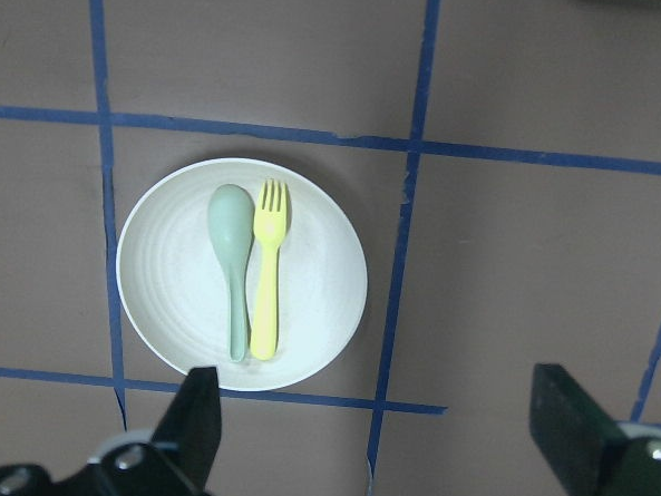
Q: i need the depth for pixel (279, 15)
In millimeters, please. Digits only.
A: 377
Q: What distance is pixel (122, 156) from the camera at? In millimeters, please. Digits only.
A: 412
Q: If you measured from the camera, would pixel (599, 210) or pixel (619, 485) be closer?
A: pixel (619, 485)
Q: closer one? pixel (2, 322) / pixel (126, 84)
A: pixel (126, 84)
Q: Camera distance of the plate near (317, 288)? In millimeters, please. Digits only.
A: 444
Q: Find the depth of the fork near (268, 271). In millimeters, please. Digits only.
A: 428
Q: In this picture, how far from the camera is pixel (33, 19)? In millimeters, please. Digits only.
A: 380
